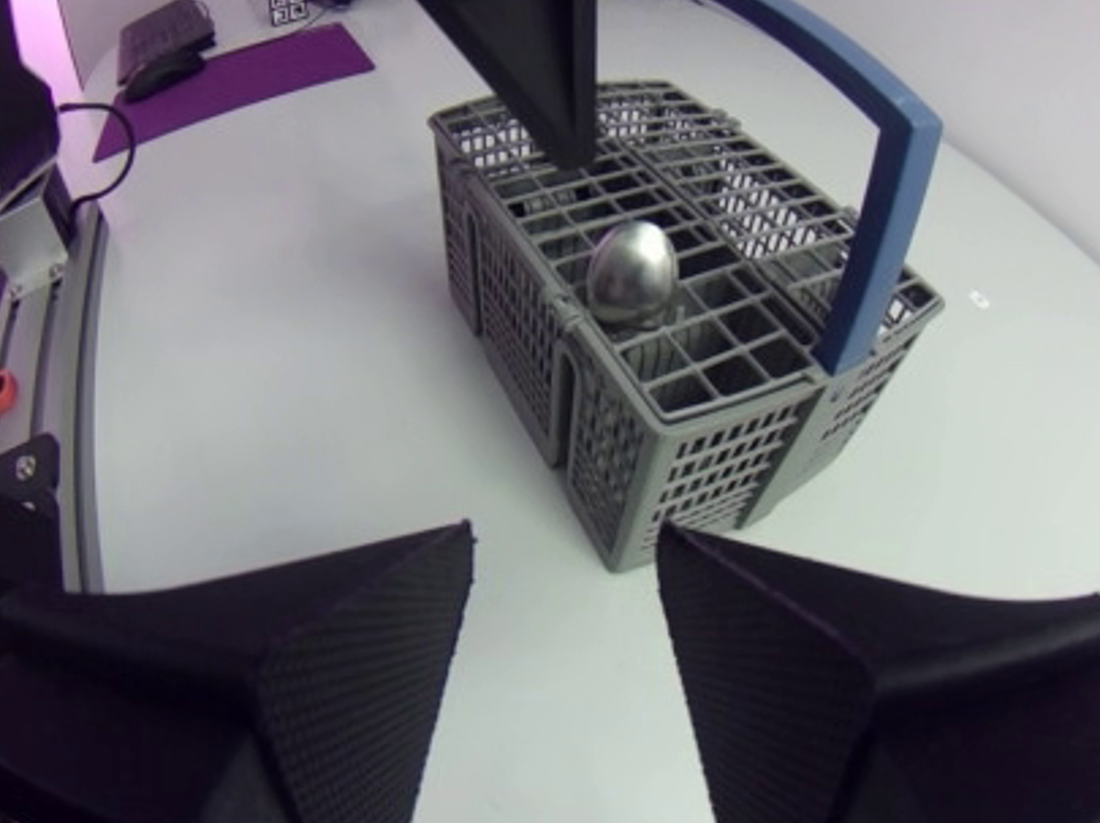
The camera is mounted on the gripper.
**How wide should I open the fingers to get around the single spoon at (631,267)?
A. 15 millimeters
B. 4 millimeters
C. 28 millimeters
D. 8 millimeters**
C.

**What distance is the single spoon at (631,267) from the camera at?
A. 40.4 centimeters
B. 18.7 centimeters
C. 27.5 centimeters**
B.

